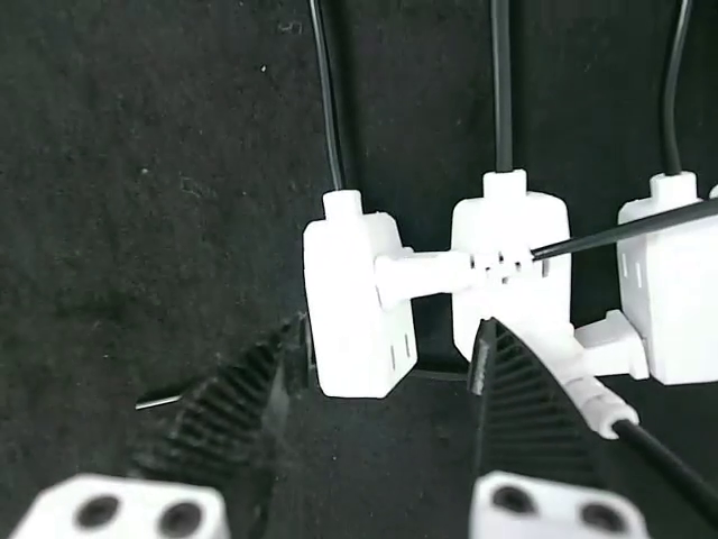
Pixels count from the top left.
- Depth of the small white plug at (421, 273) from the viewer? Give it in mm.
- 133mm
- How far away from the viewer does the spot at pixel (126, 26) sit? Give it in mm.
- 142mm
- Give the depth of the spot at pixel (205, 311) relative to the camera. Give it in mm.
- 167mm
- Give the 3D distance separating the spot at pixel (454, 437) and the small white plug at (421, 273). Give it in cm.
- 7.6cm
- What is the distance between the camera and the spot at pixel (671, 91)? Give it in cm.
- 14.2cm
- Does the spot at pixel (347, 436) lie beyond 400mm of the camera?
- Nope
